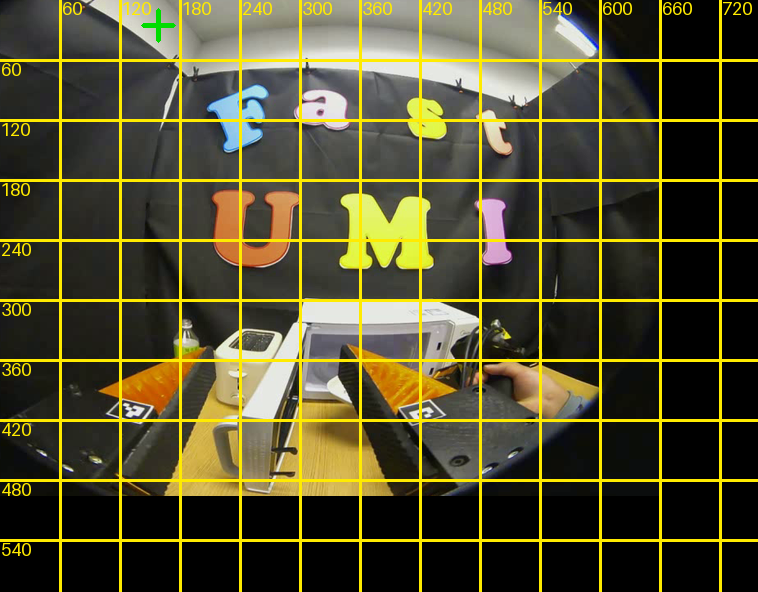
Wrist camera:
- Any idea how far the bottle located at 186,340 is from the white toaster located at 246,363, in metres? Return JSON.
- {"estimate_m": 0.166}
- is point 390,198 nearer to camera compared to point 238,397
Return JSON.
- {"estimate": false}
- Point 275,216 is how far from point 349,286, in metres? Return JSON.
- {"estimate_m": 0.361}
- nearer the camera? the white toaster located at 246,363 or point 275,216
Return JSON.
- {"estimate": "white toaster located at 246,363"}
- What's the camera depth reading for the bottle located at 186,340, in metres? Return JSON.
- {"estimate_m": 0.479}
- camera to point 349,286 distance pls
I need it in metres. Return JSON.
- {"estimate_m": 0.848}
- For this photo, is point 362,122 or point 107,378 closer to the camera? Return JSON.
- {"estimate": "point 107,378"}
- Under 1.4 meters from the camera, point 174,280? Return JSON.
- {"estimate": true}
